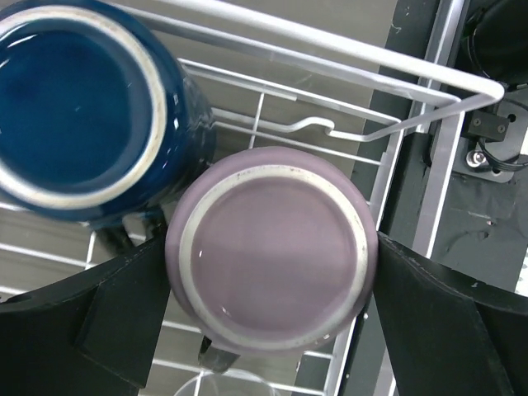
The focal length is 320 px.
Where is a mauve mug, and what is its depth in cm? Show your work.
Pixel: (272, 247)
Opposite edges: (168, 279), (374, 224)
Span in pixels = √((374 − 168)² + (279 − 224)²) = 213 px
True span ≈ 7.9 cm
Depth = focal length × true span / span in pixels = 320 × 7.9 / 213 = 11.9 cm
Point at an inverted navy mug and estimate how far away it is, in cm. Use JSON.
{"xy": [78, 103], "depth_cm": 11.3}
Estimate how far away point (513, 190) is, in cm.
25.1
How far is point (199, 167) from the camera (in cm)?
15.4
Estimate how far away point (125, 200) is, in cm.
11.7
